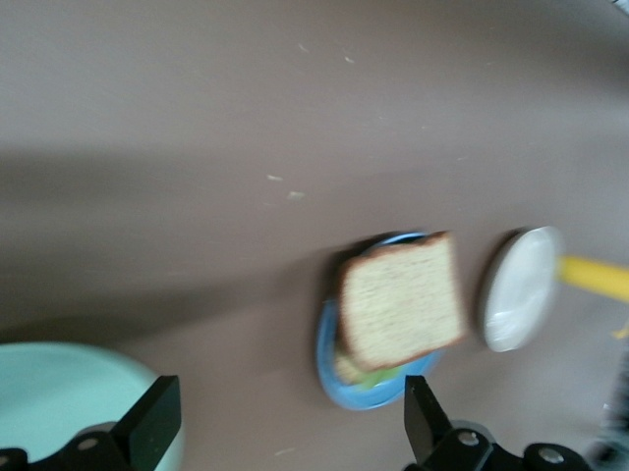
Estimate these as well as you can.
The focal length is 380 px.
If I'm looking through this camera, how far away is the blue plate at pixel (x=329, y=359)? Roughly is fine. Looks like 38 centimeters.
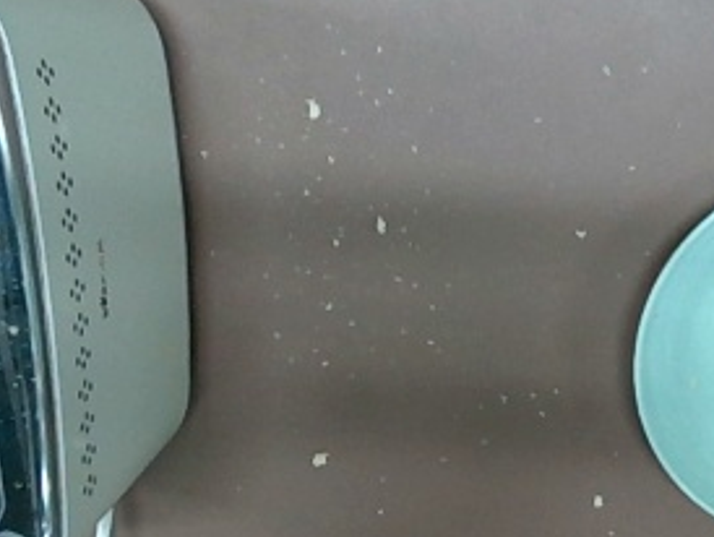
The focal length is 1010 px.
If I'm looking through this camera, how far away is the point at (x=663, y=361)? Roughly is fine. Looks like 50 centimeters.
